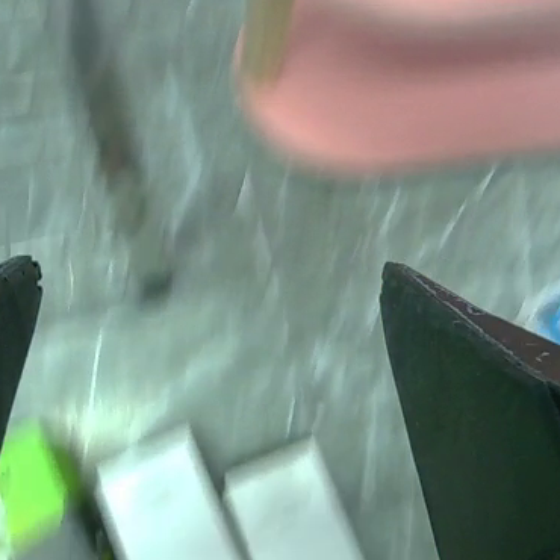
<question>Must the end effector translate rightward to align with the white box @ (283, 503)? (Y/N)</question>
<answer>Y.</answer>
